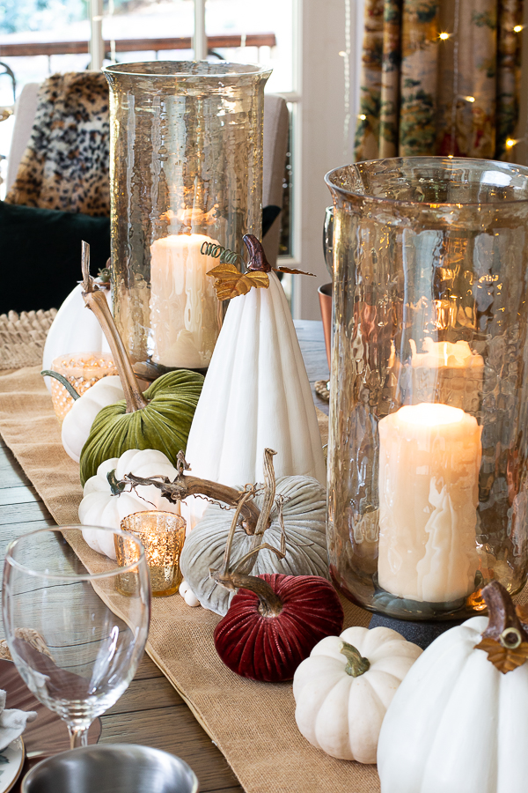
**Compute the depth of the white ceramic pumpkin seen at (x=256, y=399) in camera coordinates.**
The white ceramic pumpkin seen at (x=256, y=399) sits 122.7 cm from the camera.

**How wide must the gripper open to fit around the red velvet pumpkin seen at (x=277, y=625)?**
The width of the red velvet pumpkin seen at (x=277, y=625) is 10.8 cm.

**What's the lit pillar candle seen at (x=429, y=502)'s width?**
The lit pillar candle seen at (x=429, y=502) has a width of 7.8 cm.

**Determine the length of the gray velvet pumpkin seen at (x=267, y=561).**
The span of the gray velvet pumpkin seen at (x=267, y=561) along its longest direction is 13.6 cm.

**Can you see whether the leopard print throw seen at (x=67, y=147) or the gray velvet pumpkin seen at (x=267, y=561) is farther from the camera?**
Ranking the leopard print throw seen at (x=67, y=147) and the gray velvet pumpkin seen at (x=267, y=561) by depth, the farther comes out as the leopard print throw.

